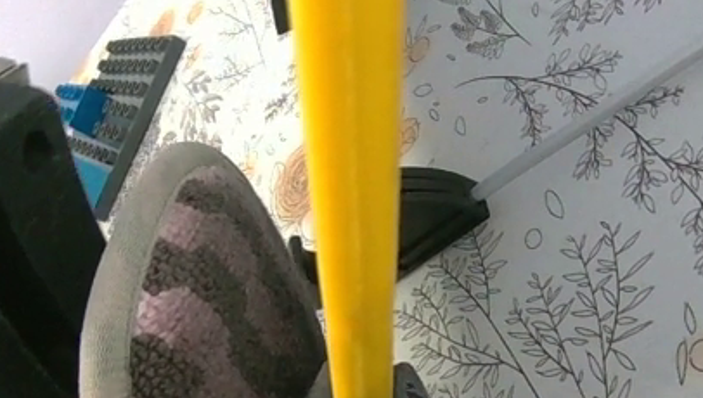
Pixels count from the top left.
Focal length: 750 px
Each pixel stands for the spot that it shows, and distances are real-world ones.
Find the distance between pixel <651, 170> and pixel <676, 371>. 54 millimetres.
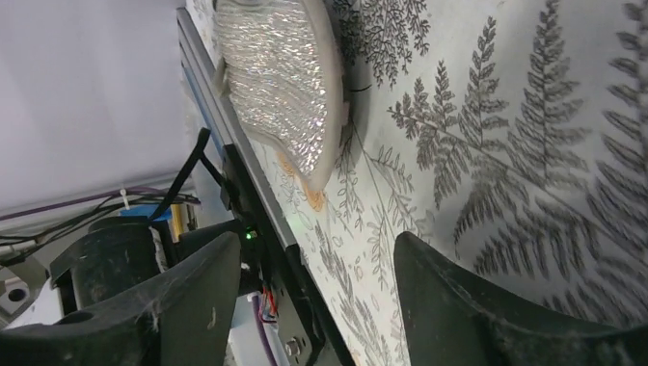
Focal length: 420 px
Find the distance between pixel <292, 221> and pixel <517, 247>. 183 millimetres.
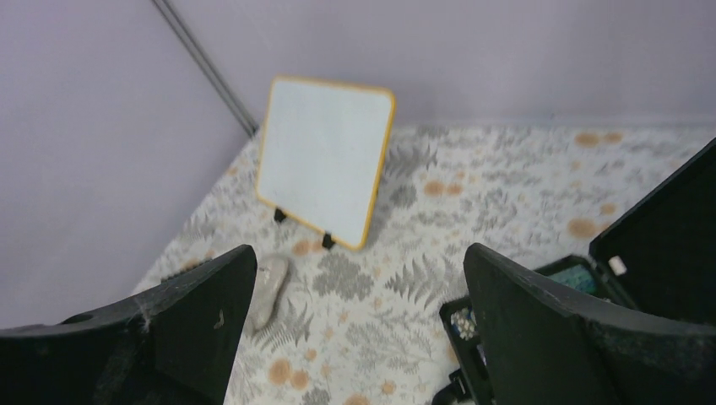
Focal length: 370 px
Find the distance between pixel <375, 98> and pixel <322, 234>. 274 millimetres.
